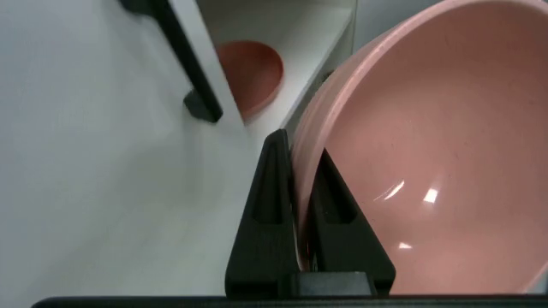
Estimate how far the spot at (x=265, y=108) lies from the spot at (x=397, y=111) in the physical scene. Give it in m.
It comes to 0.261 m.
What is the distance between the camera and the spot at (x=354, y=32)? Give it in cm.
Roughly 52.5 cm from the viewpoint.
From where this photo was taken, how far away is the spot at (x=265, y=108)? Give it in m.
I'd say 0.392 m.
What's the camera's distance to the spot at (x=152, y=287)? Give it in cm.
Approximately 19.0 cm.
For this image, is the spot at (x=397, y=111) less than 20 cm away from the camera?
Yes.
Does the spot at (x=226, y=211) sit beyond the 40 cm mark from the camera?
No.
